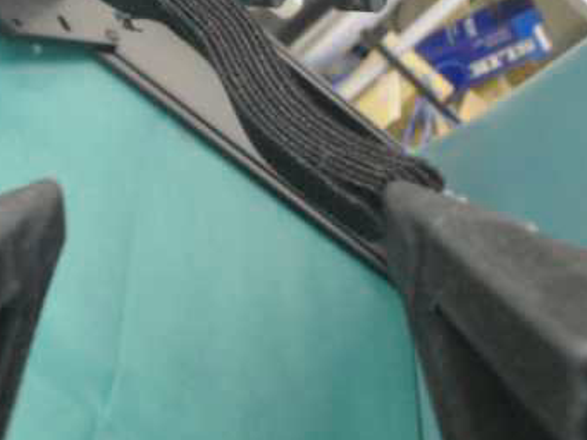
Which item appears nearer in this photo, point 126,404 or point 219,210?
point 126,404

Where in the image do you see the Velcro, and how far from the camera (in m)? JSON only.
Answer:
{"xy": [267, 79], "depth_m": 0.177}

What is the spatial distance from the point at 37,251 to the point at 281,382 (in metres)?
0.477

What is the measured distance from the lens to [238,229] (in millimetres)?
671

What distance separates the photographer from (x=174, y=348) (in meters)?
0.554

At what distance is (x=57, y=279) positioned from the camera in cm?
51.7

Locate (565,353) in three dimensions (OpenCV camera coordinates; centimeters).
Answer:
(2.3, 1.1, 9.6)

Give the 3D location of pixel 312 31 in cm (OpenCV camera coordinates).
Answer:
(4.6, -45.4, 267.3)

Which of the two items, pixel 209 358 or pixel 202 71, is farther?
pixel 202 71

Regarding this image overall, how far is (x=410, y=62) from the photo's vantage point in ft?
8.118

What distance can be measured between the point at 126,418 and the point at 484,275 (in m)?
0.400

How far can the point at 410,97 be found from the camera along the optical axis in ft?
8.238

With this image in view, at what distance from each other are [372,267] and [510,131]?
0.498 ft

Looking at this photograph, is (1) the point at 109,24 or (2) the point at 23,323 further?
(1) the point at 109,24

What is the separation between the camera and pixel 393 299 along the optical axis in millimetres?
769

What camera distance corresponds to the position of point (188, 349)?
562 mm

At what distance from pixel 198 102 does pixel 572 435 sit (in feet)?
2.049

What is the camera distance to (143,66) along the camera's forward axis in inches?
26.75
